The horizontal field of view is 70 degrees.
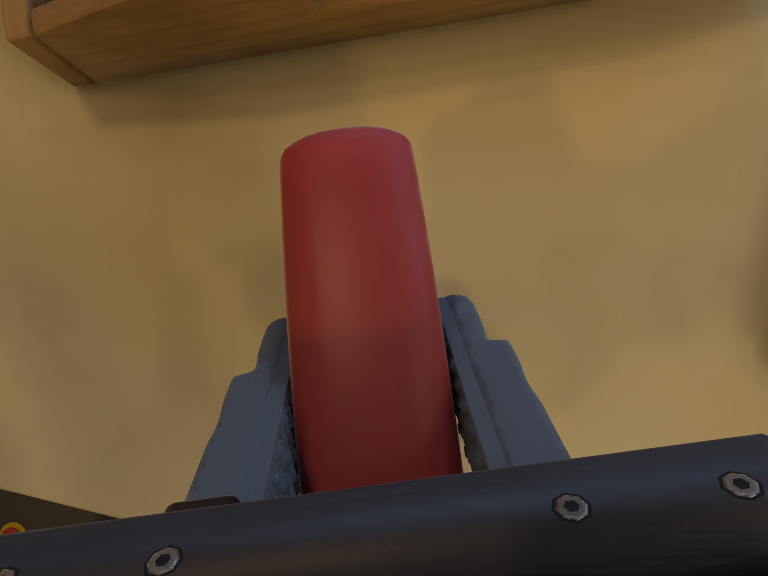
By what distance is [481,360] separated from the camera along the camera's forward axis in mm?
123

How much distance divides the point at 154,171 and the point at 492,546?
23.2cm

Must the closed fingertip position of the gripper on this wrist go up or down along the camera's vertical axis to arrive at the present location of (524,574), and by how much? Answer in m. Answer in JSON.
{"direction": "down", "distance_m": 0.017}

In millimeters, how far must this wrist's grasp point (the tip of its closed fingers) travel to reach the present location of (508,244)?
104

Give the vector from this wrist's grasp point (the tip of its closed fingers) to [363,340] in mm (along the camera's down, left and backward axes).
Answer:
(-3, 1, 45)

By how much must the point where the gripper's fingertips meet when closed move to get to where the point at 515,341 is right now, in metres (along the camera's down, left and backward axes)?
(0.009, -0.061, -0.078)

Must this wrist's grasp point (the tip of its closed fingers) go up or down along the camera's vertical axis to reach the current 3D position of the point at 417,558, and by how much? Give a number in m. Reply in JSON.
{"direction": "down", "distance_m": 0.017}

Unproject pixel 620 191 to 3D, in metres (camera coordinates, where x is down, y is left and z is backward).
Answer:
(-0.043, -0.105, -0.243)

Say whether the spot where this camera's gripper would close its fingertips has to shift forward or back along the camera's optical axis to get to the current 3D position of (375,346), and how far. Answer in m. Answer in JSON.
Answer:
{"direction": "back", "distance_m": 0.045}

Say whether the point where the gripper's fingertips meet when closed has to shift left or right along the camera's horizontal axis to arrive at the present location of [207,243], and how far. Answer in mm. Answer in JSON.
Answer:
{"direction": "left", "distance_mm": 76}

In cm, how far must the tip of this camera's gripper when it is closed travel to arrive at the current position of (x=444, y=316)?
2.6

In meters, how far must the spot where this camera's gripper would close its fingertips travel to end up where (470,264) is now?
0.093

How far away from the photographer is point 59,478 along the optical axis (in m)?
0.243

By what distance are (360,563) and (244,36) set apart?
22.1cm

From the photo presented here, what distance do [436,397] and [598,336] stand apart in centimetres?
14.9

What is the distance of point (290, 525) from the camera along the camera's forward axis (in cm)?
7.0

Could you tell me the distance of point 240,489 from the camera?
9.5 centimetres

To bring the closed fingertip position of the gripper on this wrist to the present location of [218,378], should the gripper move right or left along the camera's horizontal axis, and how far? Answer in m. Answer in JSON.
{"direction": "left", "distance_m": 0.070}

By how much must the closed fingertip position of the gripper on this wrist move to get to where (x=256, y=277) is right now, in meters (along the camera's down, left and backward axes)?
(-0.019, 0.053, -0.081)

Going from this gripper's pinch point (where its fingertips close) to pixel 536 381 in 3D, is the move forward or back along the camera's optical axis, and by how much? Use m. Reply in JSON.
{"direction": "forward", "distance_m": 0.077}
